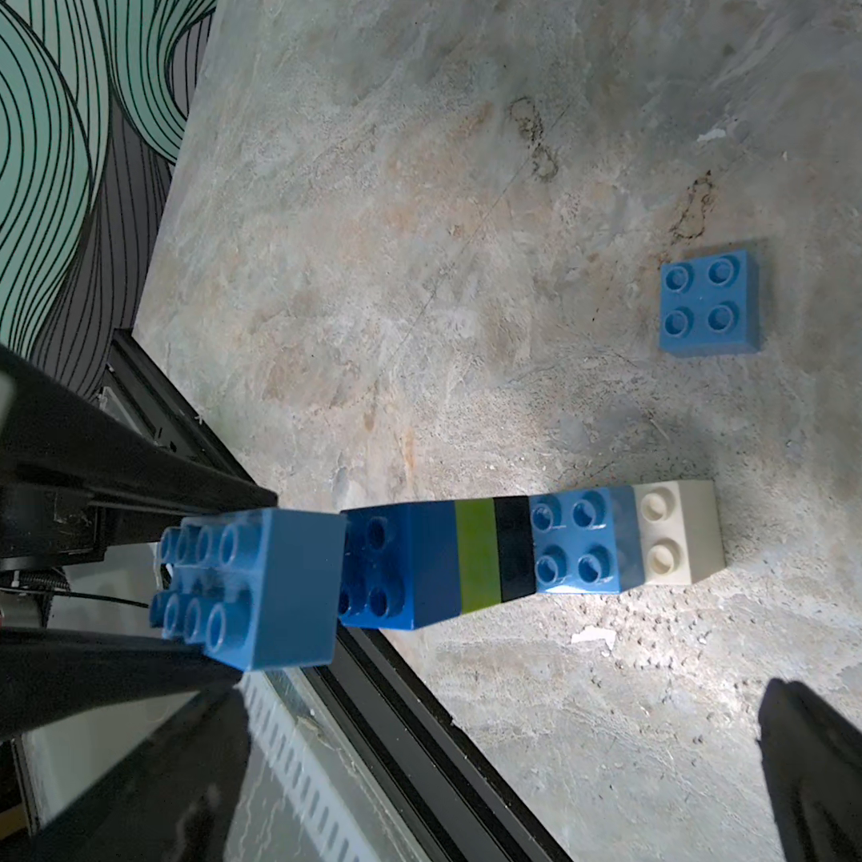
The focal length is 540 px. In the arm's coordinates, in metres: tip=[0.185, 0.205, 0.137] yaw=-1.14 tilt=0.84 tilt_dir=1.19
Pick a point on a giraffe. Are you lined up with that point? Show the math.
Giraffe: at (513, 550)
Going straight down, the gripper lands at: (716, 583)
Error right in the picture ≈ -0.047 m
Error up in the picture ≈ 0.014 m
Picture right, in the arm's axes = (cos(yaw), sin(yaw)) = (cos(-1.14), sin(-1.14)) = (0.418, -0.909)
Picture up, in the arm's axes = (-sin(yaw), cos(yaw)) = (0.909, 0.418)
Move = error right × picture right + error up × picture up = -0.047 × (0.418, -0.909) + 0.014 × (0.909, 0.418) = (-0.007, 0.049) m
Goal = tip + move = (0.185, 0.205) + (-0.007, 0.049) = (0.178, 0.254) m
Distance to move = √((-0.007)² + 0.049²) = 0.049 m
Lined up (within 0.02 m)? 0.049 ≥ 0.02, so no
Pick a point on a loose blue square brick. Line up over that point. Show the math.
Loose blue square brick: at (709, 302)
Going straight down, the gripper lands at: (716, 583)
Error right in the picture ≈ 0.005 m
Error up in the picture ≈ 0.095 m
Picture right, in the arm's axes = (cos(yaw), sin(yaw)) = (cos(-1.14), sin(-1.14)) = (0.418, -0.909)
Picture up, in the arm's axes = (-sin(yaw), cos(yaw)) = (0.909, 0.418)
Move = error right × picture right + error up × picture up = 0.005 × (0.418, -0.909) + 0.095 × (0.909, 0.418) = (0.088, 0.035) m
Goal = tip + move = (0.185, 0.205) + (0.088, 0.035) = (0.273, 0.240) m
Distance to move = √(0.088² + 0.035²) = 0.095 m
Lined up already (within 0.02 m)? 0.095 ≥ 0.02, so no
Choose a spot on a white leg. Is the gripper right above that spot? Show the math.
White leg: at (675, 532)
Going straight down, the gripper lands at: (716, 583)
Error right in the picture ≈ -0.003 m
Error up in the picture ≈ 0.020 m
Picture right, in the arm's axes = (cos(yaw), sin(yaw)) = (cos(-1.14), sin(-1.14)) = (0.418, -0.909)
Picture up, in the arm's axes = (-sin(yaw), cos(yaw)) = (0.909, 0.418)
Move = error right × picture right + error up × picture up = -0.003 × (0.418, -0.909) + 0.020 × (0.909, 0.418) = (0.017, 0.011) m
Goal = tip + move = (0.185, 0.205) + (0.017, 0.011) = (0.202, 0.216) m
Distance to move = √(0.017² + 0.011²) = 0.02025 m
Lined up (within 0.02 m)? 0.02025 ≥ 0.02, so no
